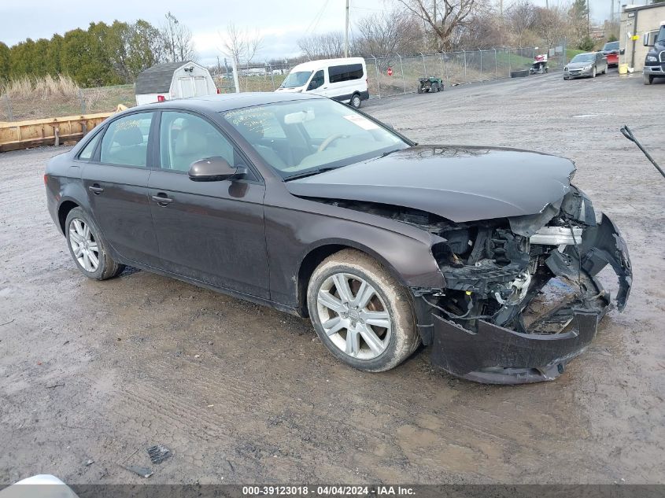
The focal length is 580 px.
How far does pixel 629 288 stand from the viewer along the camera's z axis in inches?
149

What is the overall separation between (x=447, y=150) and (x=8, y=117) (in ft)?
95.8

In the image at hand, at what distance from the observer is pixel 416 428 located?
120 inches

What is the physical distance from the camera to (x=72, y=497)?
254 centimetres

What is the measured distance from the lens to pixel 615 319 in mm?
4031

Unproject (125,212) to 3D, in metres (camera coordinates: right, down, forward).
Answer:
(-1.73, -0.30, 4.87)

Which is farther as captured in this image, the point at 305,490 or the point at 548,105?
the point at 548,105

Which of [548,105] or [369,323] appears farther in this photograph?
[548,105]

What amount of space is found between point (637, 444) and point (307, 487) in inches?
62.1

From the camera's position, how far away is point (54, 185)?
5.73m

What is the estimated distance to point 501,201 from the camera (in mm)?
3152

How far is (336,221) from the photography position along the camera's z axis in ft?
11.3

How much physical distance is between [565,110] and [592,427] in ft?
54.1

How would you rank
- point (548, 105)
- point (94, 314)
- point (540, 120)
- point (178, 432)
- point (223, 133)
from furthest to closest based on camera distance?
point (548, 105), point (540, 120), point (94, 314), point (223, 133), point (178, 432)

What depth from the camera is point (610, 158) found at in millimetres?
9594

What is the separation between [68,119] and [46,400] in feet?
69.5

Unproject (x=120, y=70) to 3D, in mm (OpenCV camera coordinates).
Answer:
(-14314, -12035, 39219)

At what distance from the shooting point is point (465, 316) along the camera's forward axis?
3137mm

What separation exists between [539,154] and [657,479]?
230 cm

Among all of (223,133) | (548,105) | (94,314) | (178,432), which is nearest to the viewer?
(178,432)

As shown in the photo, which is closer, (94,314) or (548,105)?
(94,314)

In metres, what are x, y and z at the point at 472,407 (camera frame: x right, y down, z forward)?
(0.77, 0.87, 3.20)

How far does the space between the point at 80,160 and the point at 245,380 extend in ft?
9.94
